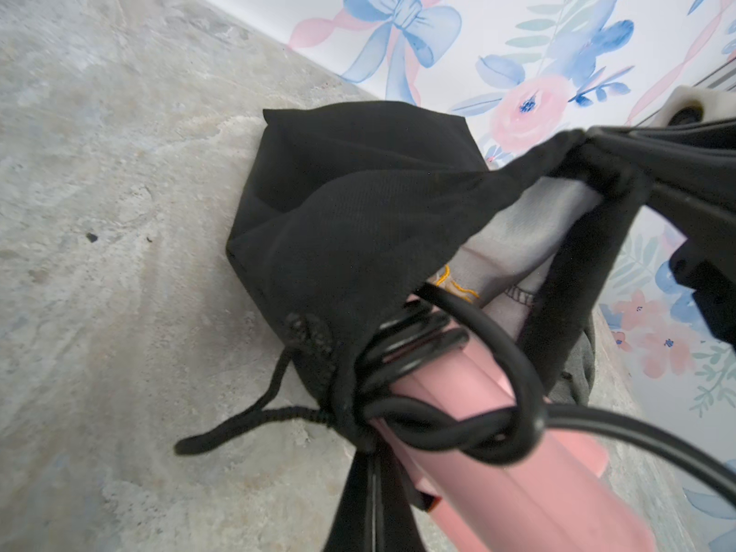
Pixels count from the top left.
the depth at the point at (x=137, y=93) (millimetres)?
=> 200 millimetres
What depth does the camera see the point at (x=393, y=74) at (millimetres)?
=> 392 millimetres
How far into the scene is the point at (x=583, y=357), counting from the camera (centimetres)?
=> 29.3 centimetres
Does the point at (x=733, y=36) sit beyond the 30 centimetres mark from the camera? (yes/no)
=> yes
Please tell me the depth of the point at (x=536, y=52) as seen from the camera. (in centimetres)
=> 40.5 centimetres
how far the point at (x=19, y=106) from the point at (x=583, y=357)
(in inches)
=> 17.1 inches
